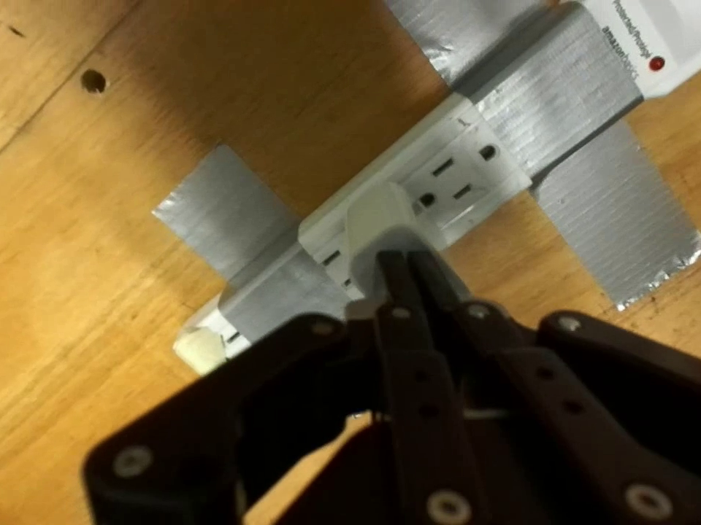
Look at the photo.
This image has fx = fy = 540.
At what distance from the camera does the spot at 206,138 appear?
1. 11.5 cm
2. 95.6 cm
3. 47.1 cm
4. 23.2 cm
Answer:
4
At what distance from the camera does the spot at 1,119 appear?
1. 36.7 cm
2. 14.3 cm
3. 22.9 cm
Answer:
3
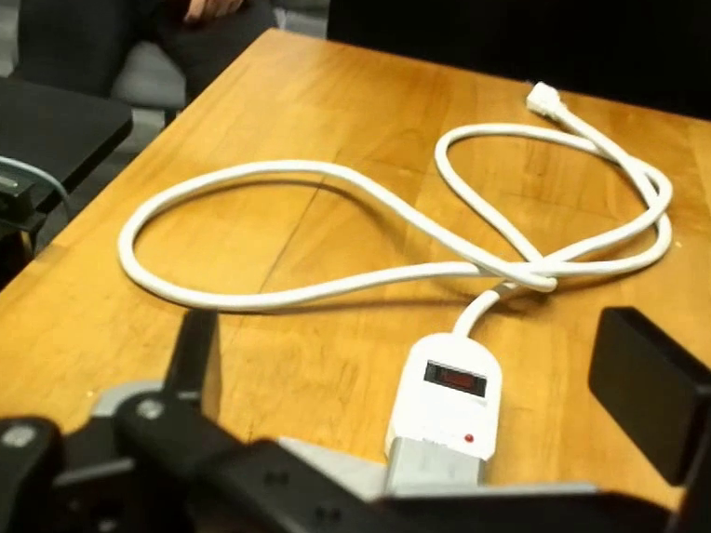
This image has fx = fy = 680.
At what distance from the camera does the spot at 632,290 appear?
1. 33.8 cm
2. 48.3 cm
Answer:
2
At what distance from the camera does the socket block near 446,398 appear?
1. 34.1 cm
2. 68.1 cm
3. 17.0 cm
4. 136.0 cm
Answer:
1
